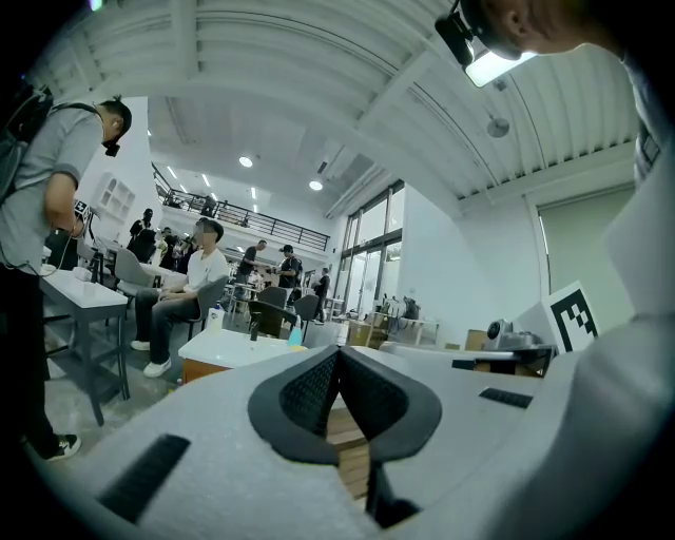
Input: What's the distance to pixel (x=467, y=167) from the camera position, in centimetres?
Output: Roughly 145.7 cm from the viewpoint.
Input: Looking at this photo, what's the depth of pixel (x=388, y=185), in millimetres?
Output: Looks like 4526 mm.
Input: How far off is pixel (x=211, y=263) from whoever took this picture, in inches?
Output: 44.3 in, roughly.
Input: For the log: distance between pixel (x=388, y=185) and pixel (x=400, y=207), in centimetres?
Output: roughly 104.4 cm
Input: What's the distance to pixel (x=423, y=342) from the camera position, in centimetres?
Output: I'd estimate 189.0 cm.
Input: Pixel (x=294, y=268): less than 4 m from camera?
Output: yes
